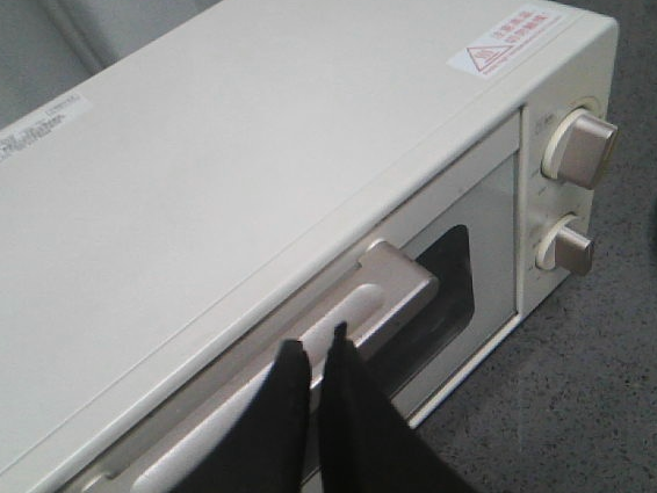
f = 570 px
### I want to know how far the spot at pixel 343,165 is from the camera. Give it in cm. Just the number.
21.6

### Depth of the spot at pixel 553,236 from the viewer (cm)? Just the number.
30.9

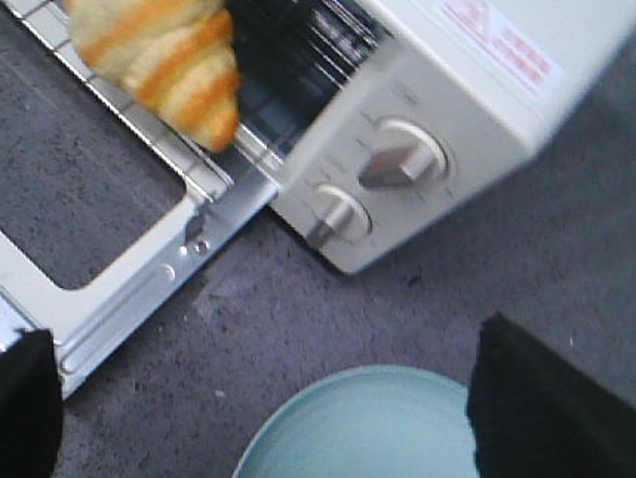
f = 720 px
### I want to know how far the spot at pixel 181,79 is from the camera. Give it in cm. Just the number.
33.0

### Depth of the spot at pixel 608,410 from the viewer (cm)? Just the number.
8.9

